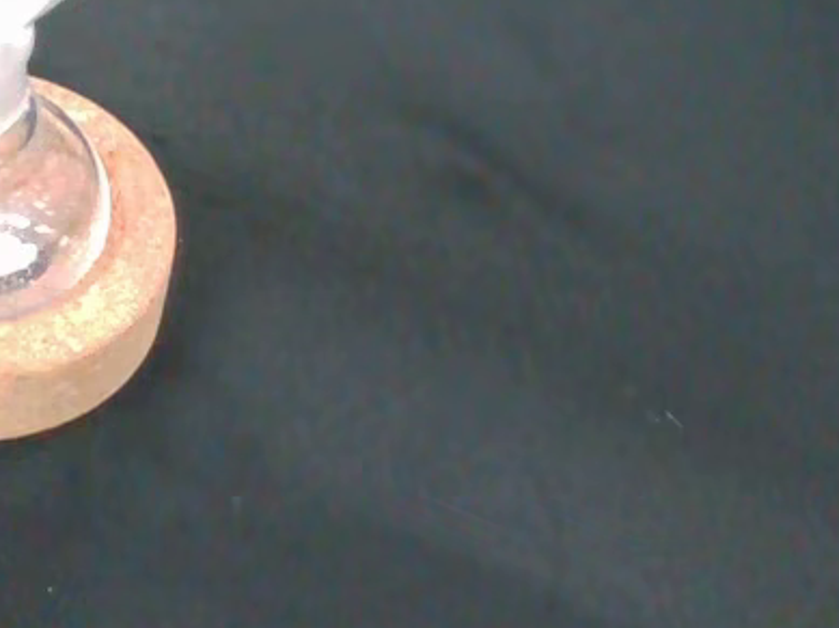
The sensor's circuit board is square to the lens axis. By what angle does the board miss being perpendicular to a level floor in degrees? 55°
